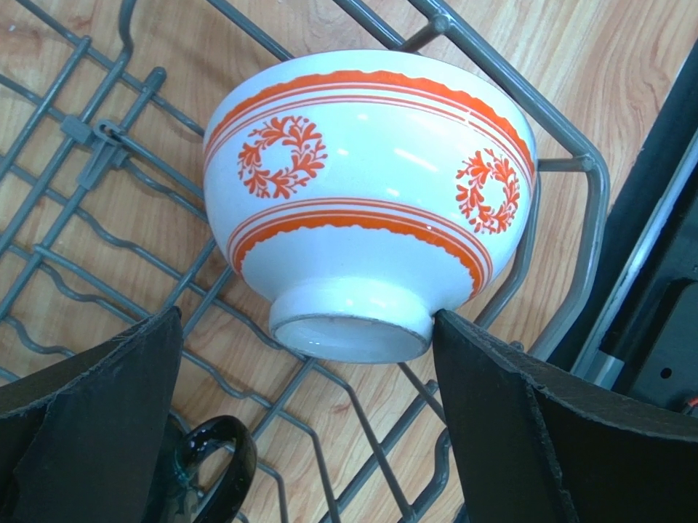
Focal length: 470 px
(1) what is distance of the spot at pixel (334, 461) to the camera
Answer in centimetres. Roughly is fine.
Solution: That's 24 centimetres.
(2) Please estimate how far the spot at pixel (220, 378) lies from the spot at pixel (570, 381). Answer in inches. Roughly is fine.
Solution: About 6 inches apart.
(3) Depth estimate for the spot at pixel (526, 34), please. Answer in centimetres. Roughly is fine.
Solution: Maybe 22 centimetres.
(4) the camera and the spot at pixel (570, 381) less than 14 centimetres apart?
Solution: Yes
